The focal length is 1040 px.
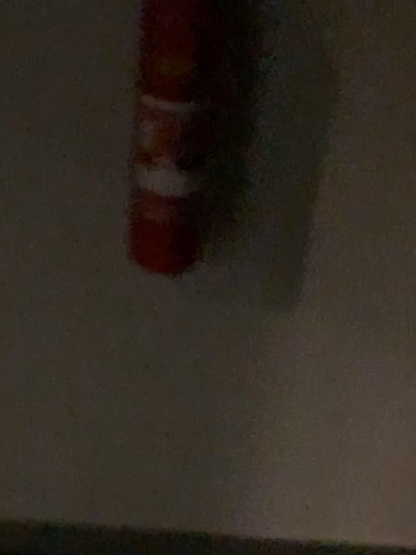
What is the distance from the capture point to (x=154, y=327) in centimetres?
161

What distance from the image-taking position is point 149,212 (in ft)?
4.57

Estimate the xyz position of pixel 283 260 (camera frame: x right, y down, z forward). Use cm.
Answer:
(11, -3, 155)

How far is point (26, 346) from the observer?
1.63 m

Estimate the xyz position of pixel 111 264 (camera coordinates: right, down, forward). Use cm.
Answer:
(-14, -2, 155)

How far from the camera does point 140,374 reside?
1.67 metres

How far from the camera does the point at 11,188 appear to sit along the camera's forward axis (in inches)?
57.5

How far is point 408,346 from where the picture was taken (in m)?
1.65

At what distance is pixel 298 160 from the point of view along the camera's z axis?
1451 millimetres

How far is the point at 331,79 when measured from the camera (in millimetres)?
1384

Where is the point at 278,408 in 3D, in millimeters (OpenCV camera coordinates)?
(115, 214, 1714)

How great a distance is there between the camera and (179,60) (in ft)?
4.10
